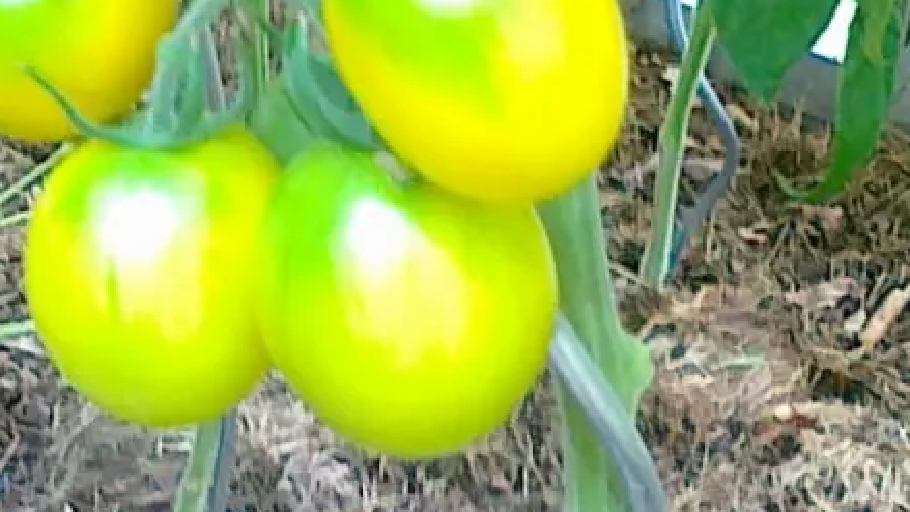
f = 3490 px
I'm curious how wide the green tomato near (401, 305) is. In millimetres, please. 50
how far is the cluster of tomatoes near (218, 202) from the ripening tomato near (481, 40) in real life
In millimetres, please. 66
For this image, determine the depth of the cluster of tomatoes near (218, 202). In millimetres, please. 563
